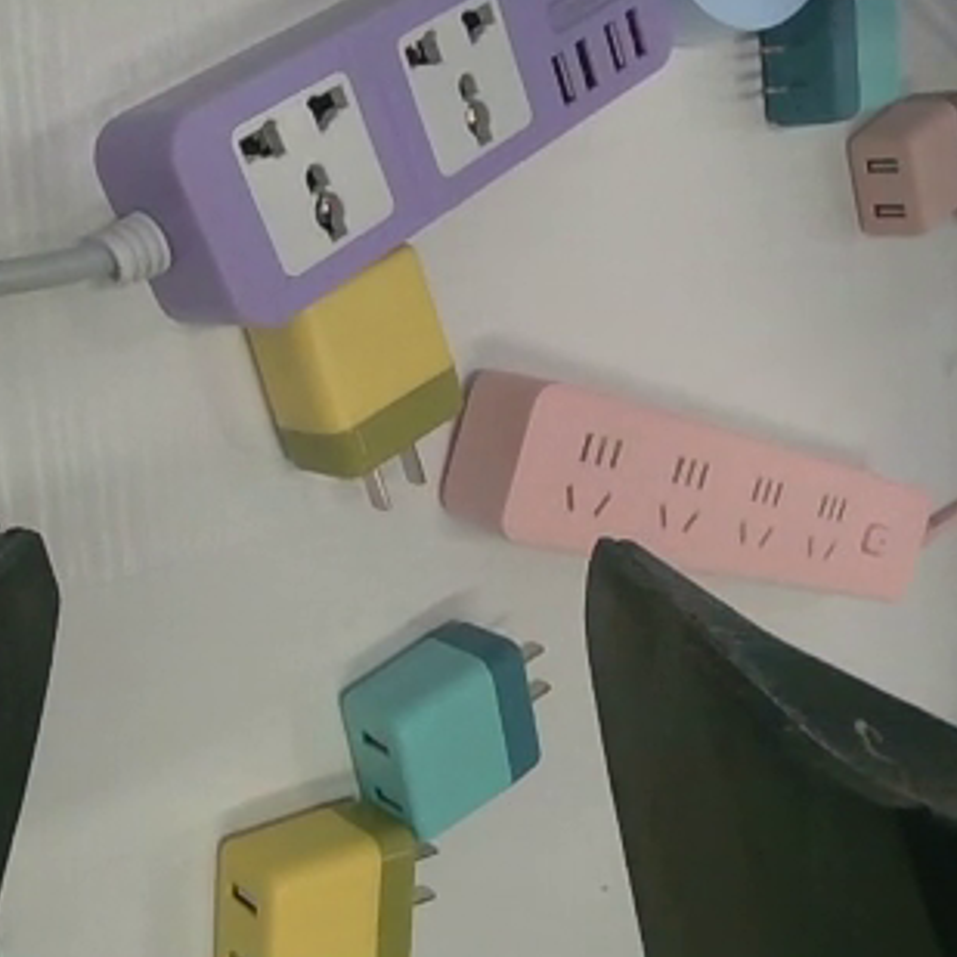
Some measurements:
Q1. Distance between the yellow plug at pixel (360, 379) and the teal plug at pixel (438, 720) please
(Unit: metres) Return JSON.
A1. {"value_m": 0.093}

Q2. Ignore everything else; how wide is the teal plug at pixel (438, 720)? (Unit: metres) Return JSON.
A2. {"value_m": 0.052}

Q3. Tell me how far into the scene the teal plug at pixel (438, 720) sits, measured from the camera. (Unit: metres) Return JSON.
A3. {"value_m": 0.308}

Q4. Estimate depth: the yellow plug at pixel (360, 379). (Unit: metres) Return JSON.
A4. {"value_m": 0.277}

